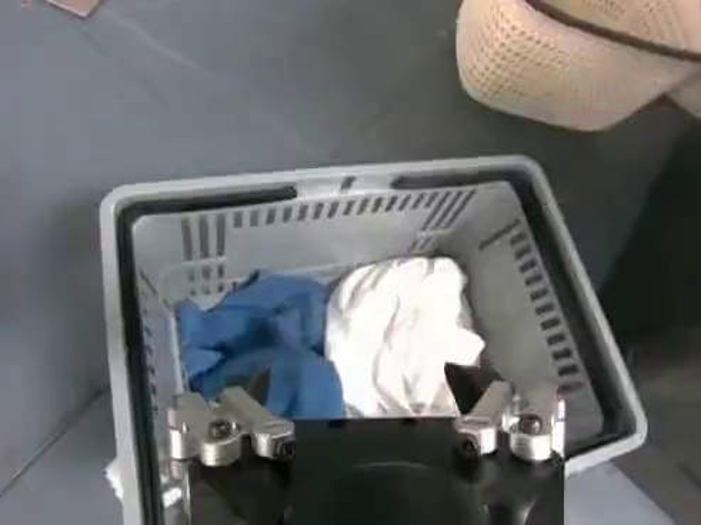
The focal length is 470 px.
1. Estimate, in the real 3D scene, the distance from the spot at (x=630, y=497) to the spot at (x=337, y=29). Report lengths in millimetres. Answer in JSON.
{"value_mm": 876}
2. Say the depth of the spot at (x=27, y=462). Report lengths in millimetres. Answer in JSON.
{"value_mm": 465}
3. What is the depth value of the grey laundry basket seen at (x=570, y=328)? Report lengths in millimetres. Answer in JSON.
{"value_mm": 480}
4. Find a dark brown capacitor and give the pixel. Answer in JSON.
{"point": null}
